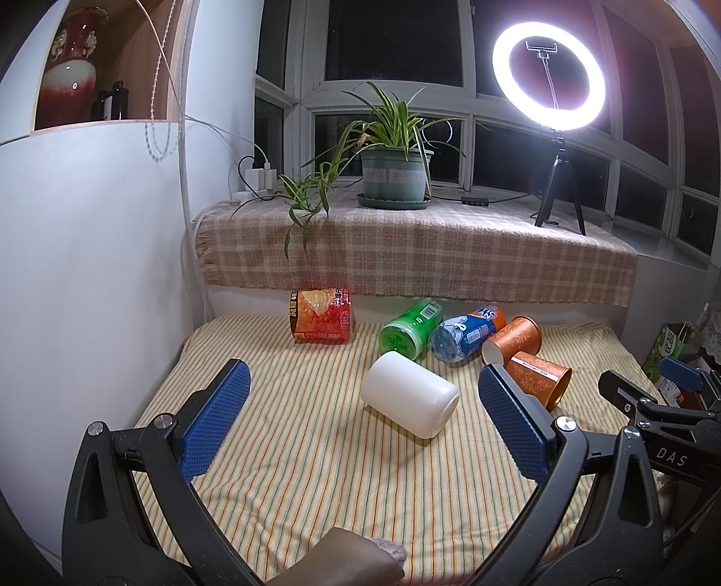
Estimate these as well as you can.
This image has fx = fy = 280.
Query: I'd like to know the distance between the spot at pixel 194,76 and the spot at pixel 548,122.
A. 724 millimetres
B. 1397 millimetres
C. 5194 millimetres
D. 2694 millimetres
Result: A
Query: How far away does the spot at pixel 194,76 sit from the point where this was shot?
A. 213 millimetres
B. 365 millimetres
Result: B
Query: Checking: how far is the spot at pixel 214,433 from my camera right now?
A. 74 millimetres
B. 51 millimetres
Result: A
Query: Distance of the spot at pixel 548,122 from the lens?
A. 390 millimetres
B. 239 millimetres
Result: A
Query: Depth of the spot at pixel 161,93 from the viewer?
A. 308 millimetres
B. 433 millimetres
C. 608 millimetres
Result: A
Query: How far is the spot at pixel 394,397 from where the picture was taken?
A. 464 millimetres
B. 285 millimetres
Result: B
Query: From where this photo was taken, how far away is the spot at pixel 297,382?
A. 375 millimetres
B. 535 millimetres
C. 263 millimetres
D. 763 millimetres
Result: A
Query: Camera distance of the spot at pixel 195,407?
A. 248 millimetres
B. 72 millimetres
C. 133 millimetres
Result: B
